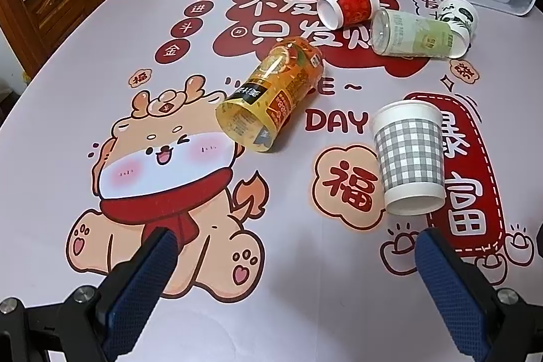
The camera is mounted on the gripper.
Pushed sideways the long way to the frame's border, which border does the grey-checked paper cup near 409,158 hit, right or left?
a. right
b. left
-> b. left
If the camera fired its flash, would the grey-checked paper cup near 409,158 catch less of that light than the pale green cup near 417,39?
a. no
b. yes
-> a. no
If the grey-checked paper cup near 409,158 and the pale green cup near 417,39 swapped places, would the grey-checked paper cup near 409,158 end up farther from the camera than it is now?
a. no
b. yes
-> b. yes
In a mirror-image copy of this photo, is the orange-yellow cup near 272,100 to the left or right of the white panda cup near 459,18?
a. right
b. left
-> a. right
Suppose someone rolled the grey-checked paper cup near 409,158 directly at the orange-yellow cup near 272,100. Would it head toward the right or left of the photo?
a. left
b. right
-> a. left
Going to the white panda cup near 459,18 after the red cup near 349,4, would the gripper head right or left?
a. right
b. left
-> a. right
